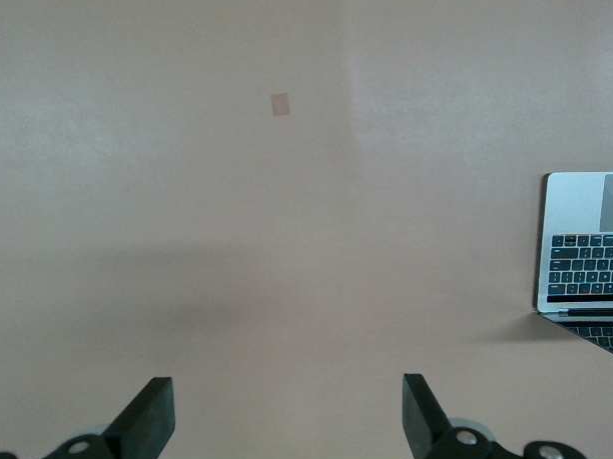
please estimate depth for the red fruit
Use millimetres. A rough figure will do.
I can't see the red fruit here.

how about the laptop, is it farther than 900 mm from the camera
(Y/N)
N

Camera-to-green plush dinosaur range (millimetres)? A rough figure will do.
This photo doesn't show any green plush dinosaur.

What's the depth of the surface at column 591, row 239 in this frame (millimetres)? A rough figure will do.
558 mm

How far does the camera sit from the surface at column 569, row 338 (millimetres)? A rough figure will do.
585 mm

